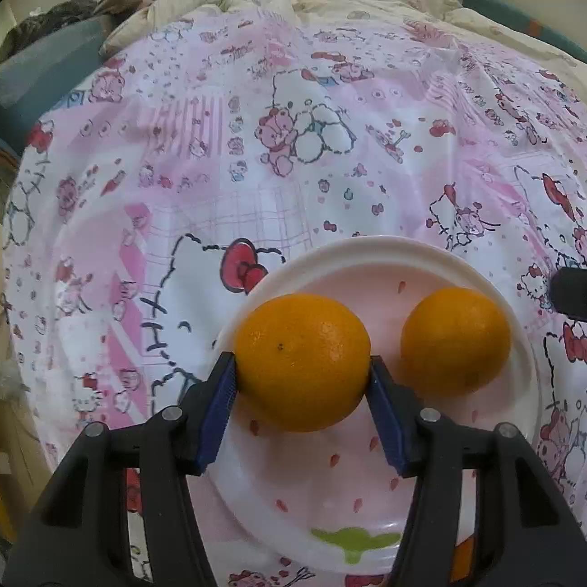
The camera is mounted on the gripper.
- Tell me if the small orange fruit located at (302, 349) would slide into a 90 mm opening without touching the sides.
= yes
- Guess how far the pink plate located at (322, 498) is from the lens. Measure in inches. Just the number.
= 5.0
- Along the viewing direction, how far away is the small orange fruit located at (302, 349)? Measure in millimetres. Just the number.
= 101
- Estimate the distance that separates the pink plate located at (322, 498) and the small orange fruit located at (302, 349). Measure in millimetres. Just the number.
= 101
